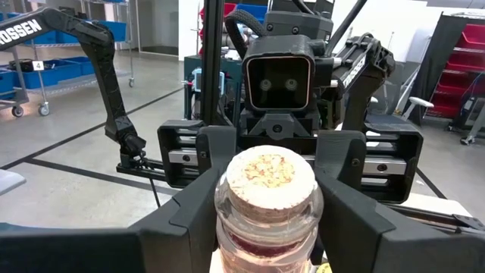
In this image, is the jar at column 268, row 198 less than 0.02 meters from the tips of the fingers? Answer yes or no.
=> no
